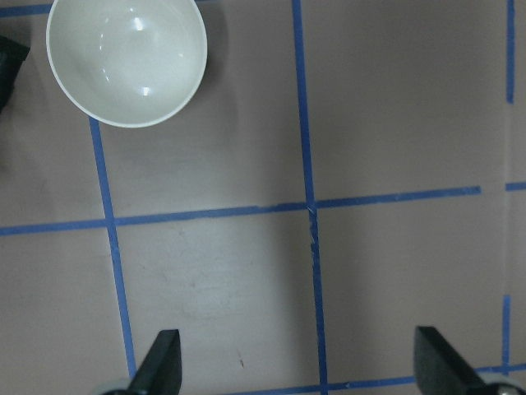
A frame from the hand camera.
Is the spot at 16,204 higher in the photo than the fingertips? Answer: Yes.
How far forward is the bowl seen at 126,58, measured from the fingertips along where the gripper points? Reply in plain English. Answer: Roughly 28.6 cm.
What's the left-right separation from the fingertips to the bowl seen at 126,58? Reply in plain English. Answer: That's 16.9 cm to the left.
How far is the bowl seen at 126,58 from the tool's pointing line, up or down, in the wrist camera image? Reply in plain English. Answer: Should be 18.3 cm up.
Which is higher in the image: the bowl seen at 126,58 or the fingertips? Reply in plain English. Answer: In the image, the bowl seen at 126,58 appears higher than the fingertips.
